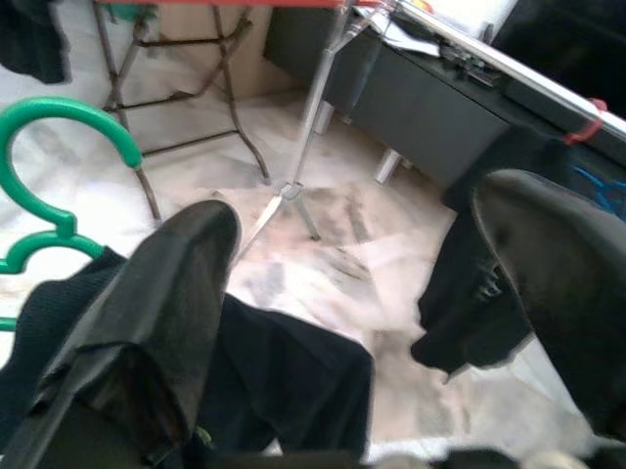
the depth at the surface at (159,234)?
Roughly 75 mm

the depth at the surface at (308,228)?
Roughly 1320 mm

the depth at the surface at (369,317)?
Roughly 1227 mm

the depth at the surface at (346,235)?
Roughly 1447 mm

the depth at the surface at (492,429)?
Roughly 1094 mm

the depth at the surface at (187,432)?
Roughly 74 mm

